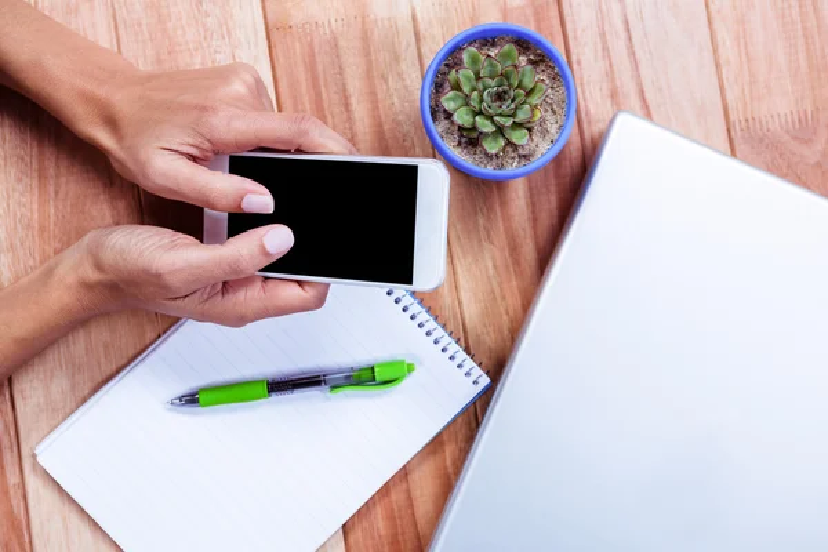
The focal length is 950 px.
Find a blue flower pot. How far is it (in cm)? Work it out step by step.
Location: (491, 35)
Endpoints: (476, 177), (518, 25)
Span in the image = sqrt((518 - 476)^2 + (177 - 25)^2) = 158 px
Real span: about 8.2 cm
Depth = focal length * real span / span in the image = 950 * 8.2 / 158 = 49.3 cm
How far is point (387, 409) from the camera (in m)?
0.553
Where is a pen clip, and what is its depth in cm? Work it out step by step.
Location: (370, 385)
Endpoints: (331, 391), (405, 378)
Span in the image = sqrt((405 - 331)^2 + (391 - 378)^2) = 75 px
Real span: about 4.2 cm
Depth = focal length * real span / span in the image = 950 * 4.2 / 75 = 53.2 cm
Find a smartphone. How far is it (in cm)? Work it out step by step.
Location: (348, 215)
Endpoints: (207, 210), (447, 232)
Span in the image = sqrt((447 - 207)^2 + (232 - 210)^2) = 241 px
Real span: about 12.1 cm
Depth = focal length * real span / span in the image = 950 * 12.1 / 241 = 47.7 cm
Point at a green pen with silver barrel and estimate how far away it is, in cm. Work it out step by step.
Location: (300, 382)
Endpoints: (170, 402), (413, 369)
Span in the image = sqrt((413 - 170)^2 + (402 - 369)^2) = 245 px
Real span: about 14.0 cm
Depth = focal length * real span / span in the image = 950 * 14.0 / 245 = 54.3 cm
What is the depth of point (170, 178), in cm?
49.4
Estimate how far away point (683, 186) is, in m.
0.474
